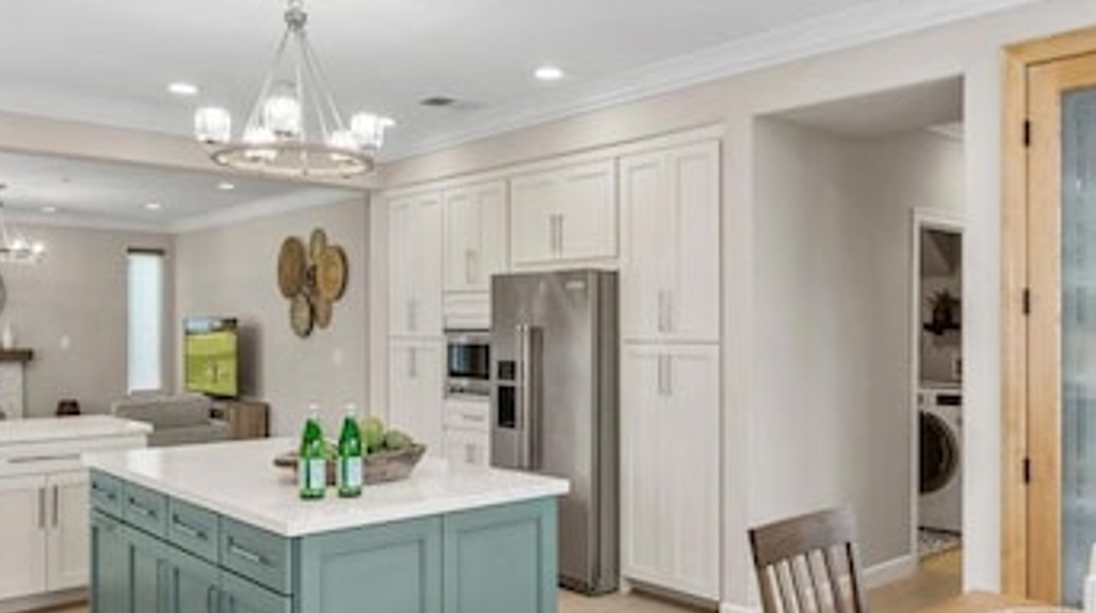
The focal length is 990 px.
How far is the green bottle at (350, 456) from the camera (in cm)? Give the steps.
Edge pixels: (350, 405), (349, 497)
True span ≈ 26.5 cm
Apparent span = √((350 − 349)² + (497 − 405)²) = 92 px
Distance from the camera = focal length × true span ÷ apparent span = 990 × 26.5 ÷ 92 = 285.2 cm
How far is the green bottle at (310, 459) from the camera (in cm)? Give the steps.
Edge pixels: (314, 408), (312, 500)
True span ≈ 26.3 cm
Apparent span = √((314 − 312)² + (500 − 408)²) = 92 px
Distance from the camera = focal length × true span ÷ apparent span = 990 × 26.3 ÷ 92 = 283.0 cm
